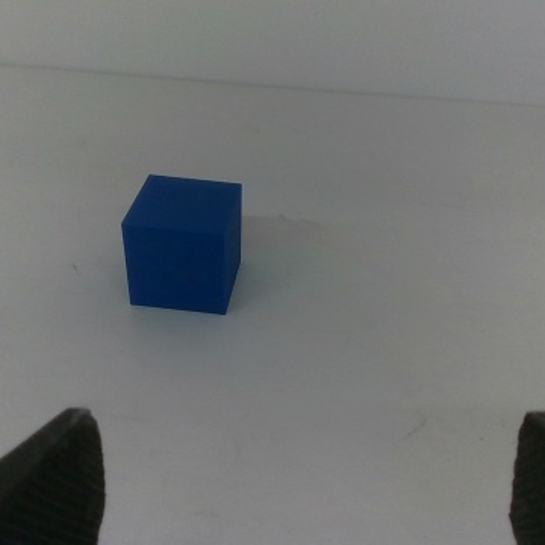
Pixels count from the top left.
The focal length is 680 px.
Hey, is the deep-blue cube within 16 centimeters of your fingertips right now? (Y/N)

N

